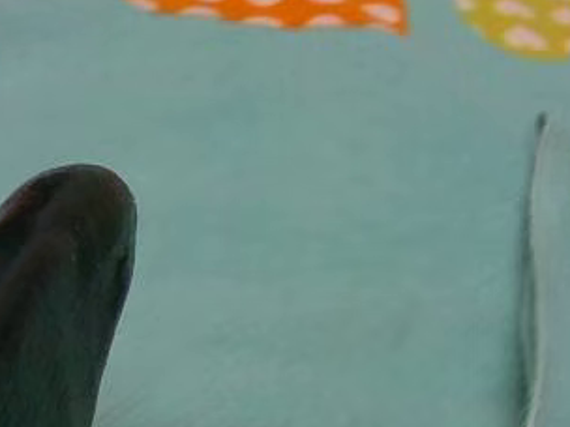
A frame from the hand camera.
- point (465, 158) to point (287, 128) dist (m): 0.068
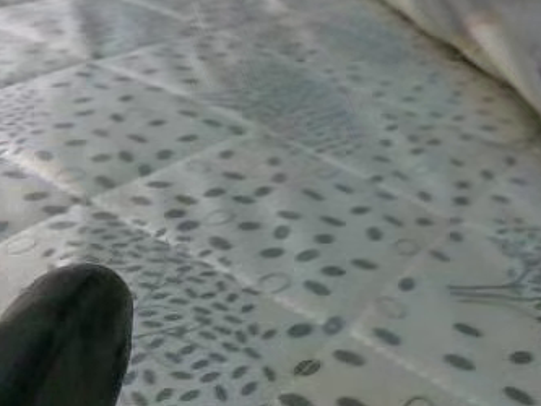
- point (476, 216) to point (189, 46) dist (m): 0.202
